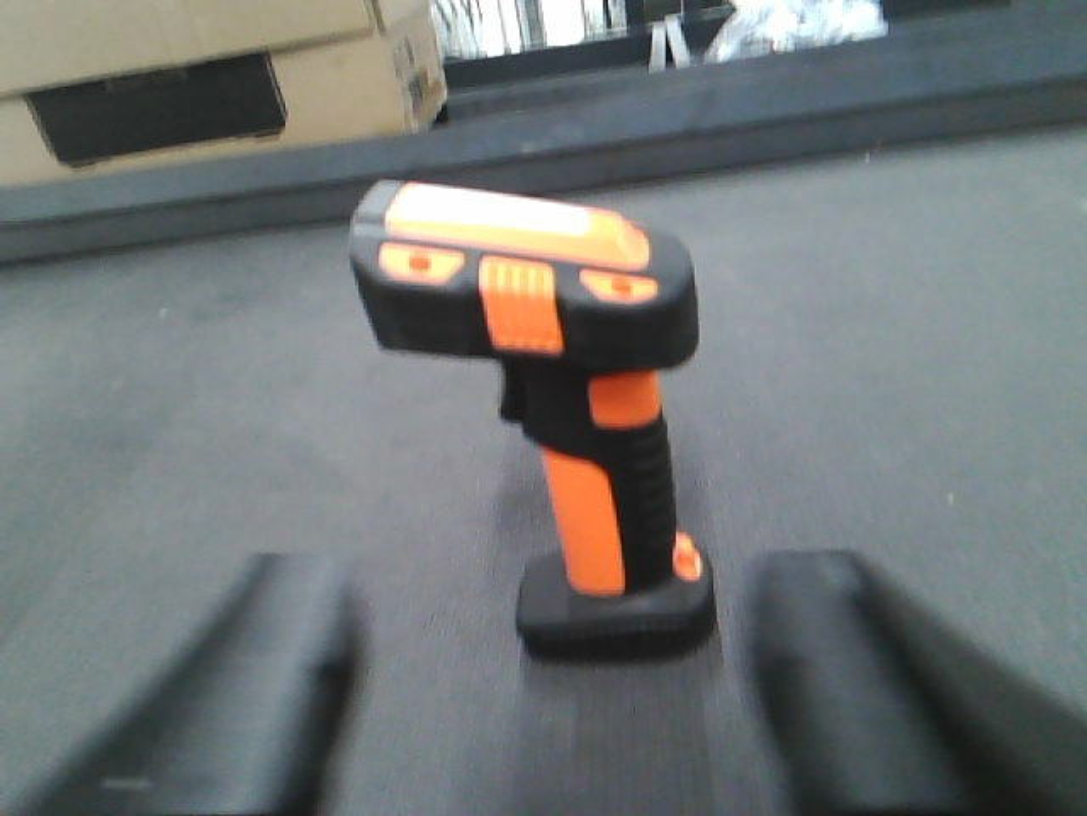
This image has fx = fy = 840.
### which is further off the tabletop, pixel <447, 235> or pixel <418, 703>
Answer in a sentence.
The one that's higher is pixel <447, 235>.

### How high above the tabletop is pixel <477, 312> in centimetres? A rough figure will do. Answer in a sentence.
Pixel <477, 312> is 16 cm above the tabletop.

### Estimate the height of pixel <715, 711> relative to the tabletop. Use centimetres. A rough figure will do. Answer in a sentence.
Relative to the tabletop, the height of pixel <715, 711> is 0 cm.

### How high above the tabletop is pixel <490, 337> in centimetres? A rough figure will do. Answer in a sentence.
Pixel <490, 337> is 15 cm above the tabletop.

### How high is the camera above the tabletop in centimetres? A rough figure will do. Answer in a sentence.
The camera is 27 cm above the tabletop.

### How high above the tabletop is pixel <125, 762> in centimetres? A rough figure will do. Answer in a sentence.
Relative to the tabletop, the height of pixel <125, 762> is 21 cm.

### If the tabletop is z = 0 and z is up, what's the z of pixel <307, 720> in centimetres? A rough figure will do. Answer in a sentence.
Pixel <307, 720> is 20 cm above the tabletop.

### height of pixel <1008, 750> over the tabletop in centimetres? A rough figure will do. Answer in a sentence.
Pixel <1008, 750> is 20 cm above the tabletop.

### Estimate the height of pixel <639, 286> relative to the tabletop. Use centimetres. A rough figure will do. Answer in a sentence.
Measured up from the tabletop, pixel <639, 286> is at 16 cm.

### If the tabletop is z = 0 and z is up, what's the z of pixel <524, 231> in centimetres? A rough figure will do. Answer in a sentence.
Pixel <524, 231> is 17 cm above the tabletop.

